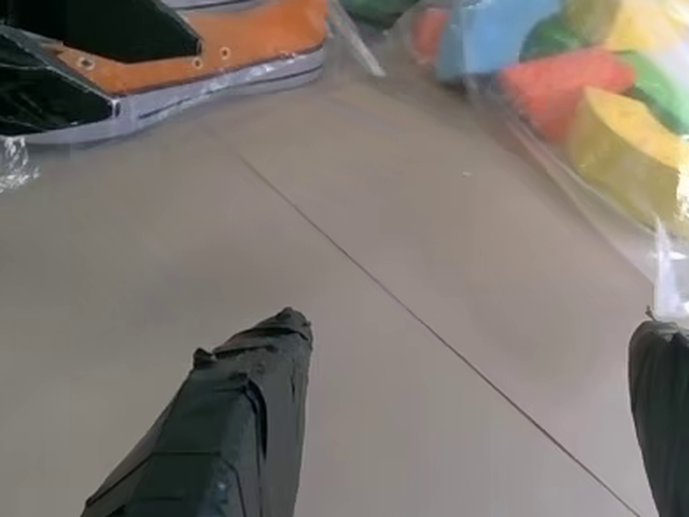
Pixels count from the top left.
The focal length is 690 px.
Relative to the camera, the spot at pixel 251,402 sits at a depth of seven centimetres.
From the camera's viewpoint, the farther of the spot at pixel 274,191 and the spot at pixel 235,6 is the spot at pixel 235,6.
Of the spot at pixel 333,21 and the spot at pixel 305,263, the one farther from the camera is the spot at pixel 333,21.
